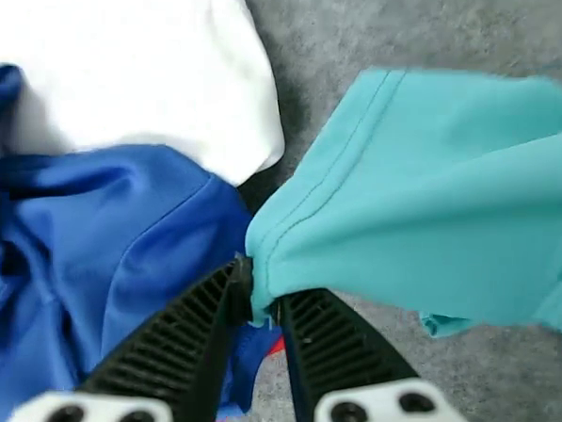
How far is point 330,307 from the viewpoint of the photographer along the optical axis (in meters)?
0.109

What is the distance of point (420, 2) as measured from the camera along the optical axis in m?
0.201

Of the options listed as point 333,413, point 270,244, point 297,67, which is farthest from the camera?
point 297,67

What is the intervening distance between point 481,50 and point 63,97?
7.46 inches

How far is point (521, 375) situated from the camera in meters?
0.244

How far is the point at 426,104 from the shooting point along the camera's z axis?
142mm

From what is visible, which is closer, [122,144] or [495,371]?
[122,144]

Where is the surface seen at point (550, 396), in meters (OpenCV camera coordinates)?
(0.151, 0.104, 0.245)

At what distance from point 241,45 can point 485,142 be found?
0.101m

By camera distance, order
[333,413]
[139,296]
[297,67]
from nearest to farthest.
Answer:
1. [333,413]
2. [139,296]
3. [297,67]

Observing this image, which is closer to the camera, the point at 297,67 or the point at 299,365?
the point at 299,365

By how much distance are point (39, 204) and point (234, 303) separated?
3.40 inches

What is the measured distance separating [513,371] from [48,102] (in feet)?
0.889

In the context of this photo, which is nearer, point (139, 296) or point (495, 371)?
point (139, 296)

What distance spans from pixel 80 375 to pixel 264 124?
0.119 m

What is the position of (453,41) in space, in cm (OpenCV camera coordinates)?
(8.2, -8.1, 20.5)

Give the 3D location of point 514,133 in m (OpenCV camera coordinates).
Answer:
(0.077, -0.026, 0.142)

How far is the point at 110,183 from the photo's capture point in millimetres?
154

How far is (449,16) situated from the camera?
0.202m

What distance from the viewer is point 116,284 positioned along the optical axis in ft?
0.536

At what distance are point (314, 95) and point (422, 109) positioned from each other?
0.274 ft

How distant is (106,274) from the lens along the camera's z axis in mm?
162

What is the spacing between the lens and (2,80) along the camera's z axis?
0.548 feet
